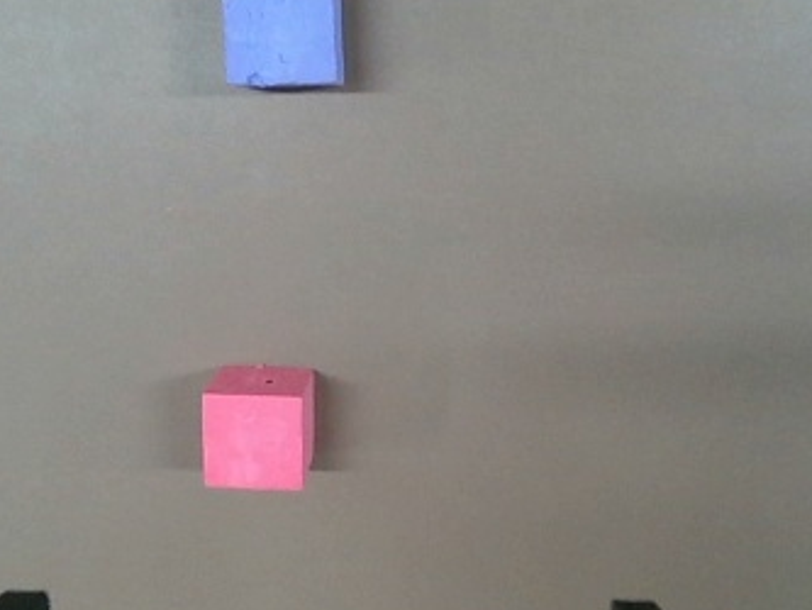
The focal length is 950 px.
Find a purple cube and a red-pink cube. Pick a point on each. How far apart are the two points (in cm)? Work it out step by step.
Purple cube: at (281, 15), depth ≈ 51.5 cm
Red-pink cube: at (254, 406), depth ≈ 55.8 cm
Offset across the image ≈ 21.8 cm
Depth offset = 55.8 - 51.5 = 4.3 cm
Distance = √(offset across the image² + depth offset²) = √(21.8² + 4.3²) = 22.2 cm
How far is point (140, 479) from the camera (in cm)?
63.0
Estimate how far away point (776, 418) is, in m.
0.609
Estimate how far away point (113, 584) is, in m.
0.645
